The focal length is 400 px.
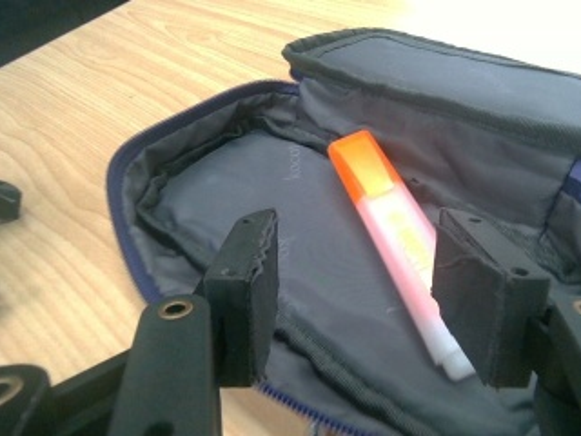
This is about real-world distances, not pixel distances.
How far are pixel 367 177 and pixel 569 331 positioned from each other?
12.8 cm

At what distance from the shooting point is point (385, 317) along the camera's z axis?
15.5 centimetres

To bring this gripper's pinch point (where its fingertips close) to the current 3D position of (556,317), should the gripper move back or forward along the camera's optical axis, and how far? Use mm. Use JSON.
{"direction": "back", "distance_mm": 49}

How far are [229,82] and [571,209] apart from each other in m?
0.245

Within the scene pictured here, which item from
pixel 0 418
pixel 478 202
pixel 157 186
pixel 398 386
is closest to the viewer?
pixel 0 418

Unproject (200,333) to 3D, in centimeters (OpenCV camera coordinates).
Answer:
(-1.4, 1.8, 6.3)

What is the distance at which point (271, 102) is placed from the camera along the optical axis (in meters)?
0.243

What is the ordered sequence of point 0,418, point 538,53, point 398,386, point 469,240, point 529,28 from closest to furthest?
point 0,418
point 469,240
point 398,386
point 538,53
point 529,28

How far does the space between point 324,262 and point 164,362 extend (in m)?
0.125

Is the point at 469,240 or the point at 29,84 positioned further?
the point at 29,84

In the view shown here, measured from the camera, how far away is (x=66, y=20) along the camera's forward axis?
1026mm

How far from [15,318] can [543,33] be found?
0.371 m

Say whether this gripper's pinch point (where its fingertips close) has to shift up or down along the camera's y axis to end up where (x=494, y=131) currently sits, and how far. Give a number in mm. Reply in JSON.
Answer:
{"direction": "up", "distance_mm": 44}

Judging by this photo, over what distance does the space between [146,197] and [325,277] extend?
0.103 metres

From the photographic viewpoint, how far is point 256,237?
0.088 metres

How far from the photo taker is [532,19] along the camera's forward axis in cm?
28.1

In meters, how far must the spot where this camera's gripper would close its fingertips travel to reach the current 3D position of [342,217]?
0.082

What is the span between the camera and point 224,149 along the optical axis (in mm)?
238

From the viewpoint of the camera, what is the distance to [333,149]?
0.197m

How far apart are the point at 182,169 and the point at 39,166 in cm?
12.7

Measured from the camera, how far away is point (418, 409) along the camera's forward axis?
0.124m

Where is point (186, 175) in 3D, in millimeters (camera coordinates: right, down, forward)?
(-58, -24, 227)

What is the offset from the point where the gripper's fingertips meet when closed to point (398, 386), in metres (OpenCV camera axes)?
(0.018, 0.051, 0.020)

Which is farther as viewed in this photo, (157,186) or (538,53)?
(538,53)

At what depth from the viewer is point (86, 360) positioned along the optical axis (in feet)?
0.600

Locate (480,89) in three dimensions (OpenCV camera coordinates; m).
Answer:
(0.093, -0.062, 0.184)

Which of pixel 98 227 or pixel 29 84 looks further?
pixel 29 84
